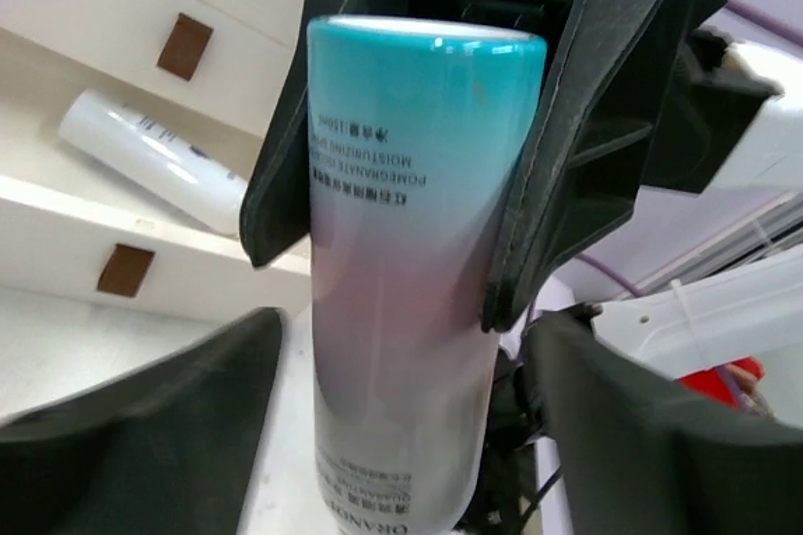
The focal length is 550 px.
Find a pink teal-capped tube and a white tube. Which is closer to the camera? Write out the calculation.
Pink teal-capped tube: at (403, 269), depth ~ 9.7 cm
White tube: at (151, 157), depth ~ 37.7 cm
Comparison: 9.7 < 37.7
Closer: pink teal-capped tube
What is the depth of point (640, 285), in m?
0.774
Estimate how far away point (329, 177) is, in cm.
9.7
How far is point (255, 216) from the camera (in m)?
0.106
